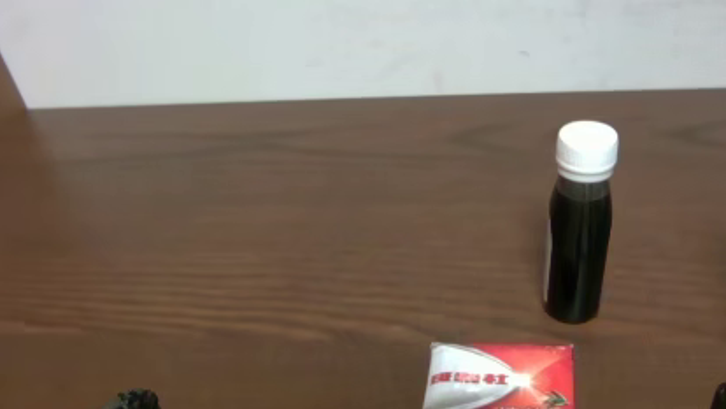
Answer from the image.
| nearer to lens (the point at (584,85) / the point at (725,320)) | the point at (725,320) |
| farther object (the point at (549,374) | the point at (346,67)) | the point at (346,67) |
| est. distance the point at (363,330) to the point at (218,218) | 17.5 cm |
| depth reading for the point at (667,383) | 27.7 cm |
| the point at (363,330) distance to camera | 33.6 cm |
